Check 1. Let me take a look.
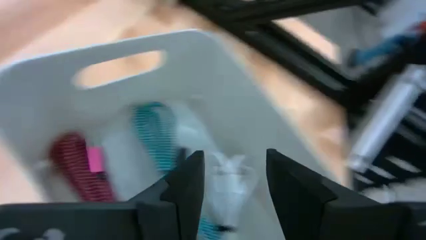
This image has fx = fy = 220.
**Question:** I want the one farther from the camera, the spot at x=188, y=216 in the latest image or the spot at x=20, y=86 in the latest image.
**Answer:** spot at x=20, y=86 in the latest image

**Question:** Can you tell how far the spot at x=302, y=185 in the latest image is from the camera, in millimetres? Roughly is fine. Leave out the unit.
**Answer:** 69

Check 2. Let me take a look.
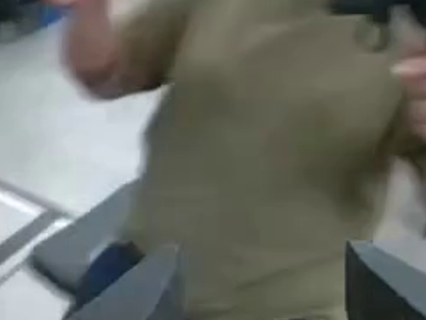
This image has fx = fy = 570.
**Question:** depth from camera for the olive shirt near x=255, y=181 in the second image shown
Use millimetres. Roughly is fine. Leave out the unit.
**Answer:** 624

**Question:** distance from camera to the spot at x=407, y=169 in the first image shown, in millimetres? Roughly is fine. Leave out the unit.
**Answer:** 399

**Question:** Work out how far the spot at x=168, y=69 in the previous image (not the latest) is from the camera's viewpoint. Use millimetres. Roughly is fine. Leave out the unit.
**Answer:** 169

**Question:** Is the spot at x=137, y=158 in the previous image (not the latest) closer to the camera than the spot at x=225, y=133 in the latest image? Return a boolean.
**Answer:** true

